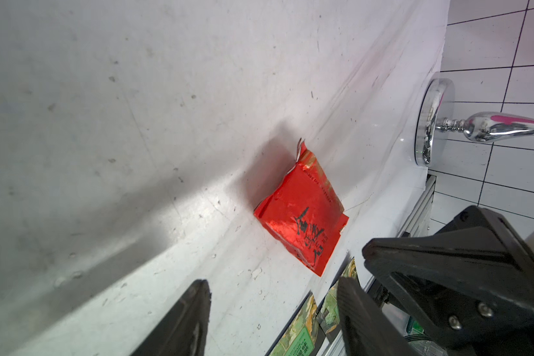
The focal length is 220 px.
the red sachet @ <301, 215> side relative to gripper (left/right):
Right.
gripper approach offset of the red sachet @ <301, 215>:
1.7 in.
